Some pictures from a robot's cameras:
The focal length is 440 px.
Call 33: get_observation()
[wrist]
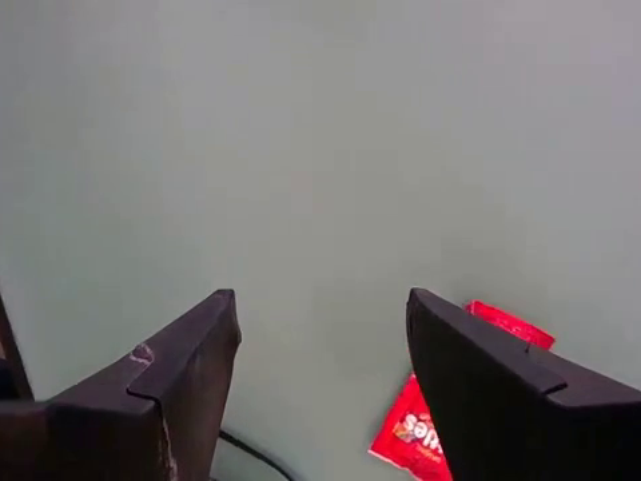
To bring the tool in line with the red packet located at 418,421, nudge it right.
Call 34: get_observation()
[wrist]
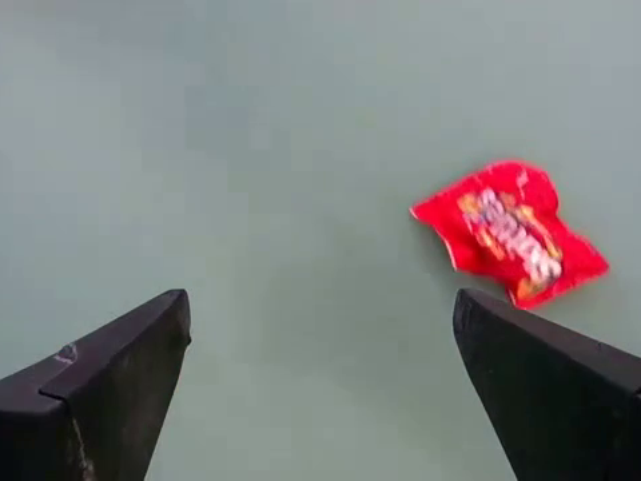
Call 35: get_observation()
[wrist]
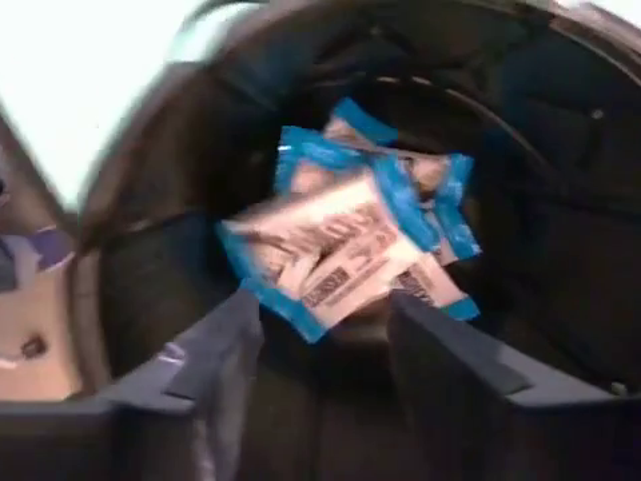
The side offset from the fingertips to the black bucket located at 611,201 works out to 10cm to the right.
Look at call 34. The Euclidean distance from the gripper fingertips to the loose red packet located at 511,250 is 15cm.
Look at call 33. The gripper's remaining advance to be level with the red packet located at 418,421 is 16cm.
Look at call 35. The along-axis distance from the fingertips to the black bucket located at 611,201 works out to 4cm.
